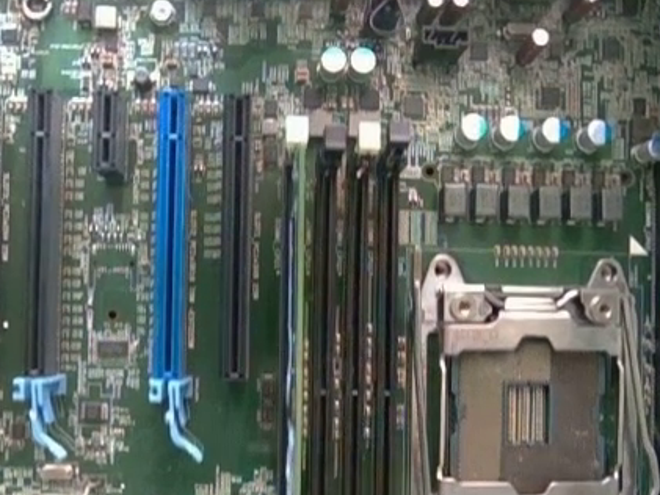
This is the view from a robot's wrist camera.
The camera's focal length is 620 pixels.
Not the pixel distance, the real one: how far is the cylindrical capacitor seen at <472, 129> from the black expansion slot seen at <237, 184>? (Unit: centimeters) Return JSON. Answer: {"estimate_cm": 7.8}
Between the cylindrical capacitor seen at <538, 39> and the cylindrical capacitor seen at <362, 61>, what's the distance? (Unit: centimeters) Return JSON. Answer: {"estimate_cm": 5.7}
